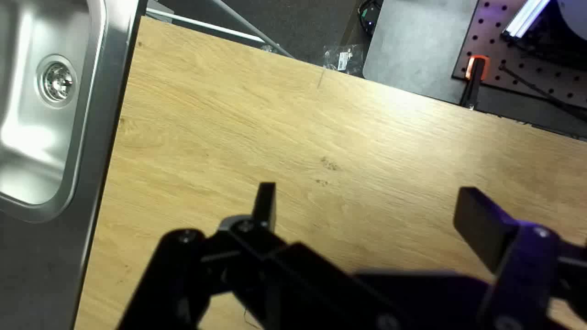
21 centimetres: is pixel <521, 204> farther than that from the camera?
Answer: Yes.
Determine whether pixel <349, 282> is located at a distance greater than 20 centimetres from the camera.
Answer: No.
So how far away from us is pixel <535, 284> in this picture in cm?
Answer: 8.3
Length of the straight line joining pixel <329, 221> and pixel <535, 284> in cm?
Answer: 36.1
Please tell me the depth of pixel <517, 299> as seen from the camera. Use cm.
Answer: 7.6
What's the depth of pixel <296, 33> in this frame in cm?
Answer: 127.8
